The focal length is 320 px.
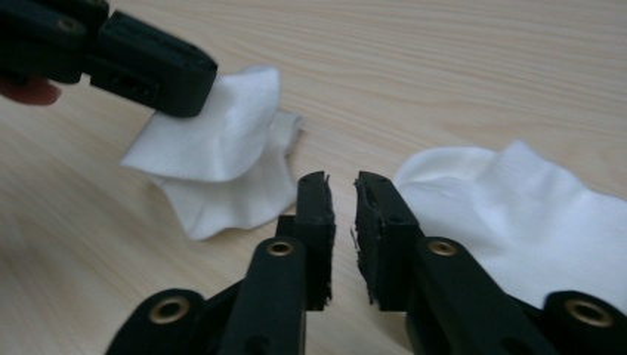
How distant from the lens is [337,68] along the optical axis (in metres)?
0.234

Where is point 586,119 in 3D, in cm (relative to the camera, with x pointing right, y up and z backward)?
(15.2, 3.2, -17.8)

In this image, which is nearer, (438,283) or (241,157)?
(438,283)

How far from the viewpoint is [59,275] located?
6.46 inches

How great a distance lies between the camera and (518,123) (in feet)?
0.599

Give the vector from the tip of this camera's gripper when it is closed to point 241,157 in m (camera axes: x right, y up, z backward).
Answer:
(-0.039, 0.015, -0.023)

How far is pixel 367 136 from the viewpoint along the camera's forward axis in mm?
191

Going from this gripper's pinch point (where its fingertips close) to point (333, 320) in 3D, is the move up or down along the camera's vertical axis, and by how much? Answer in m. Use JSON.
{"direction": "down", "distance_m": 0.053}

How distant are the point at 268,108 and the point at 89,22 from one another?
2.86 inches

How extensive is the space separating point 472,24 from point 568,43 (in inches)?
2.52

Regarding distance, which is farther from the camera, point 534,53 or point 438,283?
point 534,53

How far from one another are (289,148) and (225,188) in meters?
0.048

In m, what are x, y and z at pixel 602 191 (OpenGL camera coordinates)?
(0.138, -0.007, -0.152)

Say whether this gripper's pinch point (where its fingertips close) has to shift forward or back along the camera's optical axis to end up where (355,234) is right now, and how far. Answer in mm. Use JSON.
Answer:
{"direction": "forward", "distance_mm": 42}

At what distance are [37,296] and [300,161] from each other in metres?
0.150

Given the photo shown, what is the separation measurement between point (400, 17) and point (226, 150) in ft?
0.682

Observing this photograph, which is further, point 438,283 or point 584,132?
point 584,132

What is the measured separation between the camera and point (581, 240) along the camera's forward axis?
12.0cm

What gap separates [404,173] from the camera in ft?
0.493

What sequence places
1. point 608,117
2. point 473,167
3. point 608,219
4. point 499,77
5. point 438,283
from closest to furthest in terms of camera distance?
point 438,283, point 608,219, point 473,167, point 608,117, point 499,77

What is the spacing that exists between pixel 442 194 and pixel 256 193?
0.294ft

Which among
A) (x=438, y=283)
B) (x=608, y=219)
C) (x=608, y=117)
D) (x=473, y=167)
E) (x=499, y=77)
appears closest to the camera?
(x=438, y=283)

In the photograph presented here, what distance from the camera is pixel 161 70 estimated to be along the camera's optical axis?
117 millimetres

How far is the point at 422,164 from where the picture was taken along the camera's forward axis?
15.3 cm

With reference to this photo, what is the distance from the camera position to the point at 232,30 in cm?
28.8

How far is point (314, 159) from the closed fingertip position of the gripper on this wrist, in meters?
0.077

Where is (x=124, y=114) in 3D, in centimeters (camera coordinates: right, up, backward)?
(-13.9, 4.6, -23.6)
